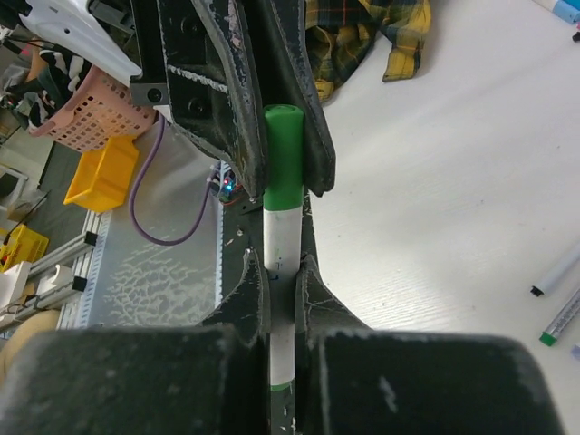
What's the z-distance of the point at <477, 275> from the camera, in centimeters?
32.5 centimeters.
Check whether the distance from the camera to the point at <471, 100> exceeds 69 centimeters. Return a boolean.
False
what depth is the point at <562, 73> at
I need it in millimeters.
353 millimeters.
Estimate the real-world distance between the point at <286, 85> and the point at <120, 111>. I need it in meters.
0.822 meters.
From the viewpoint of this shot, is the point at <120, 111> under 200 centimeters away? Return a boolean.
True
